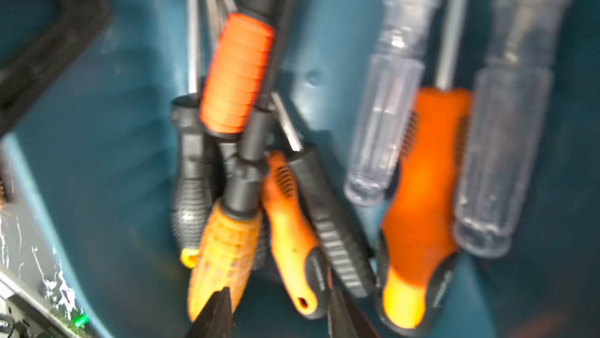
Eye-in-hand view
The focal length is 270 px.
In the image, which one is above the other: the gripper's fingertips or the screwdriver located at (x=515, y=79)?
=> the screwdriver located at (x=515, y=79)
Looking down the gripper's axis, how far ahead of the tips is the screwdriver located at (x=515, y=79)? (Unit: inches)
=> 0.7 in
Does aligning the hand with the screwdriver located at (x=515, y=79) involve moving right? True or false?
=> true
